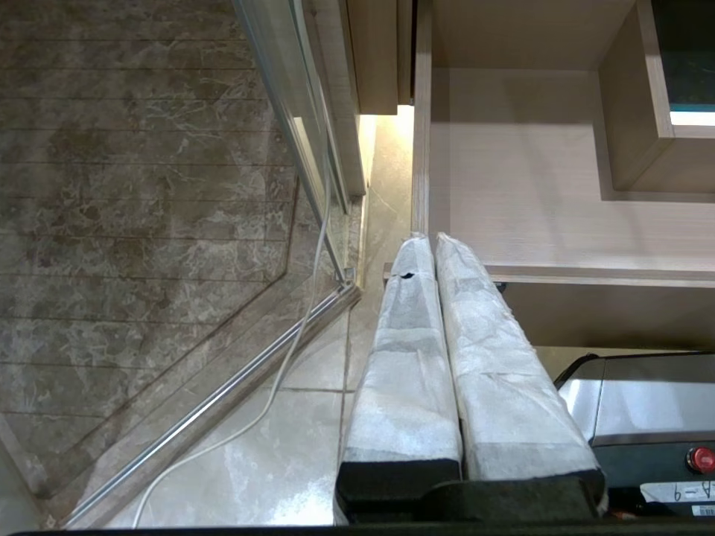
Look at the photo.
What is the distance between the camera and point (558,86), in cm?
I'd say 68.7 centimetres.

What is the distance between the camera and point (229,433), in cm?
I'd say 78.4 centimetres.

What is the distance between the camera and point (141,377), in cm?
I'd say 80.2 centimetres.

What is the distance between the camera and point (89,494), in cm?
I'd say 74.1 centimetres.

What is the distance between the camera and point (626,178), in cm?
I'd say 59.8 centimetres.

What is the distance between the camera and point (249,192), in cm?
I'd say 94.9 centimetres.

